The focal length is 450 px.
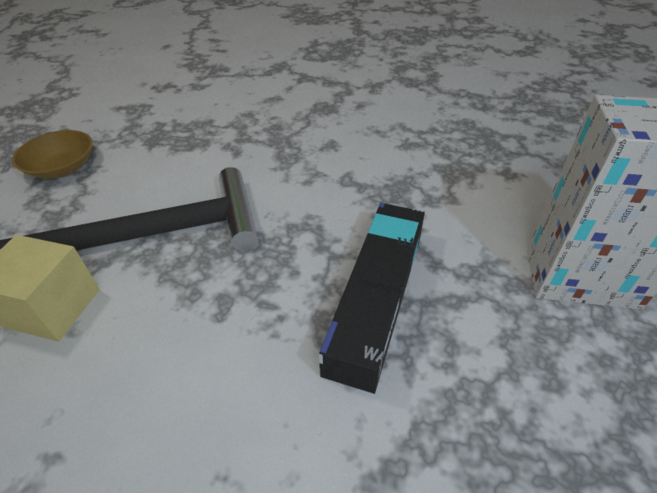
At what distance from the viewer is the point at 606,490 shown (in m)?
0.30

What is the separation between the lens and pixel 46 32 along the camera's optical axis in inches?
34.54

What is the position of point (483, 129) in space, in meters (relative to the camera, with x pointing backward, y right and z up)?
(-0.614, 0.209, 0.158)

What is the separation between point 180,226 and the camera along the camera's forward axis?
1.558ft

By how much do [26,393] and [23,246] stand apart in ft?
0.41

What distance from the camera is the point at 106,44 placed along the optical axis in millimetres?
831

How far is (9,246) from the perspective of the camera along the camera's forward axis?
391mm

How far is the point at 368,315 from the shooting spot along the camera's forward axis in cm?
36.2

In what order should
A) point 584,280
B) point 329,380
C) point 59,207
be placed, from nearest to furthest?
point 329,380 < point 584,280 < point 59,207

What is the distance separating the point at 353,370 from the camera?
33.9 centimetres

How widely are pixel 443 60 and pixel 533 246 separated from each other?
1.475 feet

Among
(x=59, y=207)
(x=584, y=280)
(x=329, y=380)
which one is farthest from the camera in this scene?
(x=59, y=207)

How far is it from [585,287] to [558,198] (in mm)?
82

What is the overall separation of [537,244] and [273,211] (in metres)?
0.27

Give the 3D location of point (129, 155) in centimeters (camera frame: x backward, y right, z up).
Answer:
(-58.6, -25.7, 11.7)

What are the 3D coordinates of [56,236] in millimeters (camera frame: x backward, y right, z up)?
(-450, -270, 10)

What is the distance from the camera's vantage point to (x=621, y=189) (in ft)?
1.05

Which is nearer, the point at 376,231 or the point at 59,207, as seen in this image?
the point at 376,231

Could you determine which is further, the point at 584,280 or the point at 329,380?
the point at 584,280

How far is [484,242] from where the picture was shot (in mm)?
467

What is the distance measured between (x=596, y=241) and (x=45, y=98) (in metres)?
0.76

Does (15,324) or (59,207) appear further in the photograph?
(59,207)

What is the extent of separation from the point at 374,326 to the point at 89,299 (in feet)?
0.88
